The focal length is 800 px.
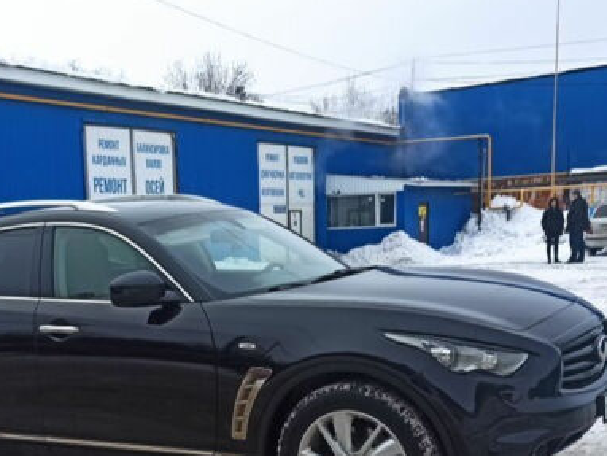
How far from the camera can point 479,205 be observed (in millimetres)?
29126

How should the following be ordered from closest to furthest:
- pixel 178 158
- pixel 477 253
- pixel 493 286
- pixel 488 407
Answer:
pixel 488 407
pixel 493 286
pixel 178 158
pixel 477 253

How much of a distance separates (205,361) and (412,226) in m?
22.3

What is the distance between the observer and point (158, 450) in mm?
3925

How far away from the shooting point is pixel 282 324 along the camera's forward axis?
371 cm

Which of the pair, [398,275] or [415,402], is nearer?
[415,402]

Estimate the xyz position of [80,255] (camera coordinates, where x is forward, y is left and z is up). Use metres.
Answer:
(4.39, 1.24, -0.15)

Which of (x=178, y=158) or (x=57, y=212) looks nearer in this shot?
(x=57, y=212)

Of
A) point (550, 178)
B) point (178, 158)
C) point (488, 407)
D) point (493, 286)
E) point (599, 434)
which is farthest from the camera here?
point (550, 178)

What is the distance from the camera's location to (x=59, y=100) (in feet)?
55.7

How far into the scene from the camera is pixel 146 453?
396 cm

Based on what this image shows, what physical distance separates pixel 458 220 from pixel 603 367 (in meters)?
24.8

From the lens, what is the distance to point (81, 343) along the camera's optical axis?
410cm

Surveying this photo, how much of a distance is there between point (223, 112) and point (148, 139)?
9.09 feet

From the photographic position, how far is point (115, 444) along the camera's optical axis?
4.03m

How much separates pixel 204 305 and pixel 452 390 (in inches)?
50.5

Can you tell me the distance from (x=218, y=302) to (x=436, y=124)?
34.3 meters

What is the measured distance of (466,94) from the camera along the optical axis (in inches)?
1476

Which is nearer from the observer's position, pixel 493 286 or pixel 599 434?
pixel 493 286

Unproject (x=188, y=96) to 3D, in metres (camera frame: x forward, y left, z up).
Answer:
(19.87, 2.86, 3.26)

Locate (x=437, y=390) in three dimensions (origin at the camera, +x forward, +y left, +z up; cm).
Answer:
(340, -58, -70)

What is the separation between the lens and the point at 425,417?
3.46 meters

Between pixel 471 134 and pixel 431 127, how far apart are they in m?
1.88
